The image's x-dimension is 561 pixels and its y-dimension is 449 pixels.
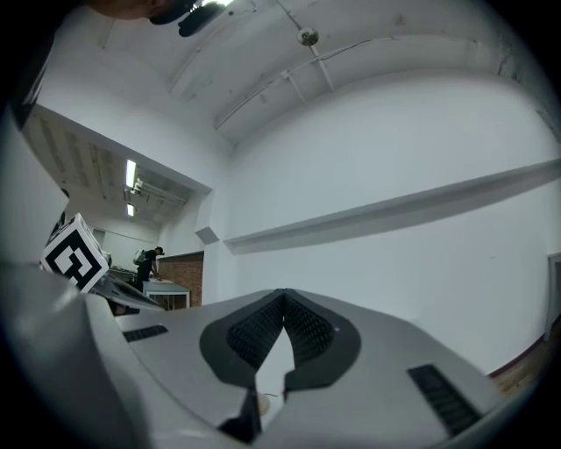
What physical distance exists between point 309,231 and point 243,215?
26.98 inches

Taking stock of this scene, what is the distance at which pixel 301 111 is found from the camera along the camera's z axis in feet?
4.18

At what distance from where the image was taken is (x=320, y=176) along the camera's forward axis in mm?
928

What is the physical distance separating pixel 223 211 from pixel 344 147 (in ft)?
4.59

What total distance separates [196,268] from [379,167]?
8.711ft

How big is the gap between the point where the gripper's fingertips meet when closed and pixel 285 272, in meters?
1.00

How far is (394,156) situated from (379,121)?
0.39m

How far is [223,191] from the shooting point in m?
1.55

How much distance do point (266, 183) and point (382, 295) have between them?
127.4 cm

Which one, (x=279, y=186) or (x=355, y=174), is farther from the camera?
(x=279, y=186)

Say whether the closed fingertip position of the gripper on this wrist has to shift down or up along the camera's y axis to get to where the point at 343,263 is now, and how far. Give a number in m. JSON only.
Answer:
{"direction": "down", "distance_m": 0.209}

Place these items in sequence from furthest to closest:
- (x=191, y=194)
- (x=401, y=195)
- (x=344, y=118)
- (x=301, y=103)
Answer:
(x=191, y=194), (x=301, y=103), (x=344, y=118), (x=401, y=195)

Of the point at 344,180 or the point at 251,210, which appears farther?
the point at 251,210

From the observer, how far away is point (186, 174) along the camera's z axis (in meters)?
1.25

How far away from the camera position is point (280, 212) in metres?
1.04

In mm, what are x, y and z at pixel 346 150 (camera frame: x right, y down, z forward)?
(471, -552, 860)

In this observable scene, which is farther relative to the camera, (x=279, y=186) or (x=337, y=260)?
(x=279, y=186)

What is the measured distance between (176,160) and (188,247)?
5.075 feet

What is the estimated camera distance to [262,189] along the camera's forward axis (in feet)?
4.04

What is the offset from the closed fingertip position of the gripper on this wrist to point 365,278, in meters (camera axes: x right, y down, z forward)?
(0.520, 0.287, 0.619)

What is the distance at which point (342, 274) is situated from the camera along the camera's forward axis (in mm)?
810

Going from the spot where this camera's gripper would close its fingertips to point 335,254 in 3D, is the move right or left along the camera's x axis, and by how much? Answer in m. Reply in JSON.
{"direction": "right", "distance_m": 0.364}

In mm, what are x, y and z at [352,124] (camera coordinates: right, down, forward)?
(578, -830, 878)

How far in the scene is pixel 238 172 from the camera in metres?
1.58

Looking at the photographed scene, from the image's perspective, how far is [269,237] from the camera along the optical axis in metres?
1.22

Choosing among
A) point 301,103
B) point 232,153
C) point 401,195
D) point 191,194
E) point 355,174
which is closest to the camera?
point 401,195

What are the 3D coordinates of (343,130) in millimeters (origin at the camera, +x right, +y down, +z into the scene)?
(499, -788, 918)
